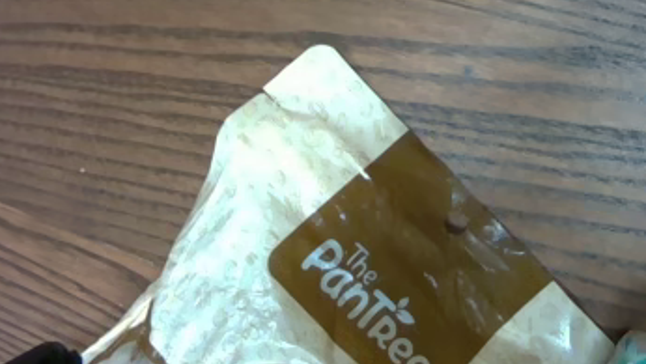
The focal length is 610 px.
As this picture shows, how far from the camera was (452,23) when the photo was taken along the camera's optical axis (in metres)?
0.200

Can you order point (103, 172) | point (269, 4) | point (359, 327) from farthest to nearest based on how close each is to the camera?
point (103, 172) > point (269, 4) > point (359, 327)

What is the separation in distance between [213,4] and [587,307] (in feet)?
0.559

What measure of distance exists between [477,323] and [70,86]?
0.182 m

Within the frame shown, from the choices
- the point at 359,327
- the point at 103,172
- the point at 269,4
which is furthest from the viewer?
the point at 103,172

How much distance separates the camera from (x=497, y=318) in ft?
0.640

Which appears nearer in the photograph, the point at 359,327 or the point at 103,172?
the point at 359,327

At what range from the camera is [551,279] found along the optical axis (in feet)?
0.634

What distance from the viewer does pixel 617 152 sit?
18.4cm

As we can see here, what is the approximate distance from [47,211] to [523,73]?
7.64 inches

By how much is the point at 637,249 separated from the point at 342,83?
0.112 metres

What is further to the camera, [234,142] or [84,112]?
[84,112]

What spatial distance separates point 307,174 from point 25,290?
142mm

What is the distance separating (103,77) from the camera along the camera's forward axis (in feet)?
0.812

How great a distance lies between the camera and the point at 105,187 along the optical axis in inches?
9.83

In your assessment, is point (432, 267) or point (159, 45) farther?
point (159, 45)

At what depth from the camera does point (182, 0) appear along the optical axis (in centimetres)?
23.4

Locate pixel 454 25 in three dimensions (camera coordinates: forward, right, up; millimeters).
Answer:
(200, 45, 53)

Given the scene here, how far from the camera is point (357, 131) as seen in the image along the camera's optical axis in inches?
8.06

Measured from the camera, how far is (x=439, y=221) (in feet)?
0.654

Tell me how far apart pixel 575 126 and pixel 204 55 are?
13.7 centimetres

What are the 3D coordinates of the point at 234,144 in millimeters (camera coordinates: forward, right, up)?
(203, -28, 12)

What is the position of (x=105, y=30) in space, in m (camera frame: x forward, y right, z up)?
(0.246, -0.084, 0.059)
